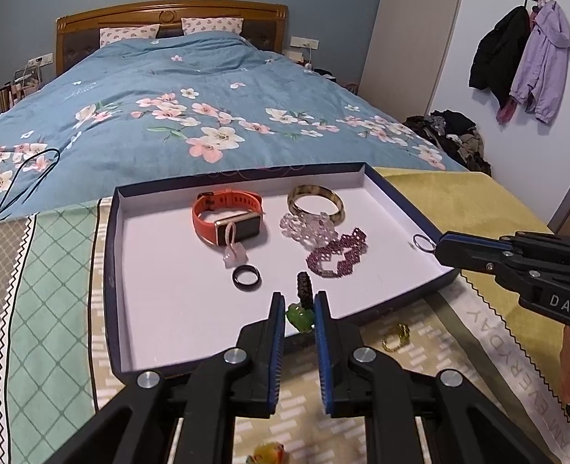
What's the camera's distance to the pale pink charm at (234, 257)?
231 mm
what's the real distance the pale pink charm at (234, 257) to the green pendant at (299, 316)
118 mm
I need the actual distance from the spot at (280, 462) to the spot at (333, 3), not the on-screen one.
2721 mm
